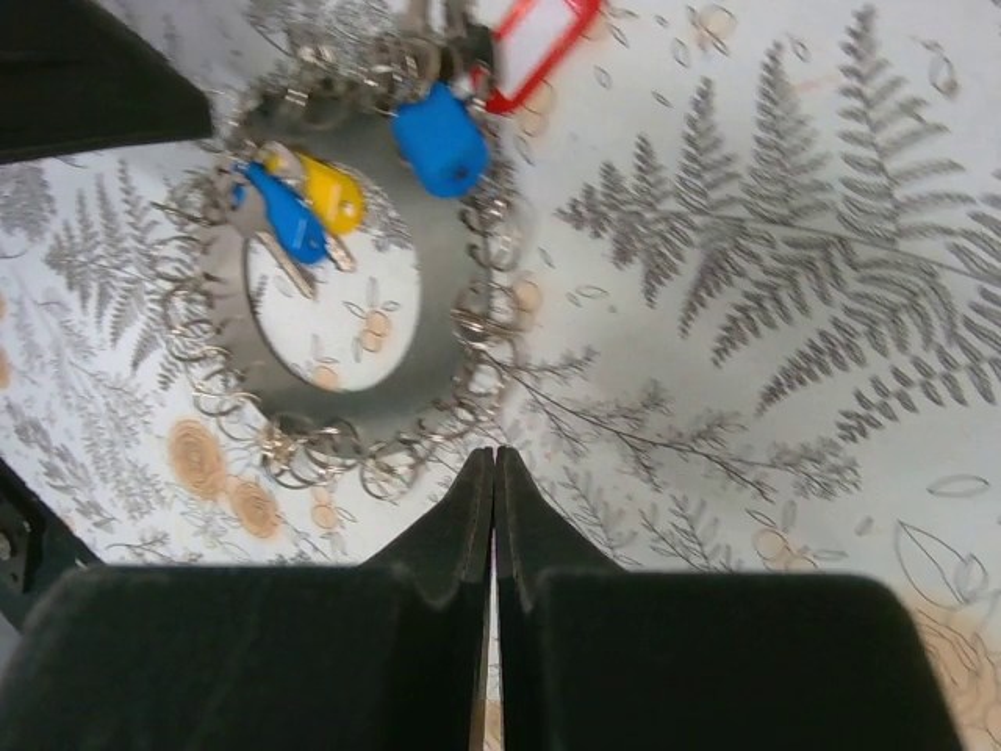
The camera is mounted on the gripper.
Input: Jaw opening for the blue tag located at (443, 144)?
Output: About 2.3 centimeters, judging by the image.
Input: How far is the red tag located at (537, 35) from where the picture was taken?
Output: Approximately 17.8 centimeters.
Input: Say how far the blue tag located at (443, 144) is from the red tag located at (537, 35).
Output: Roughly 4.2 centimeters in a straight line.
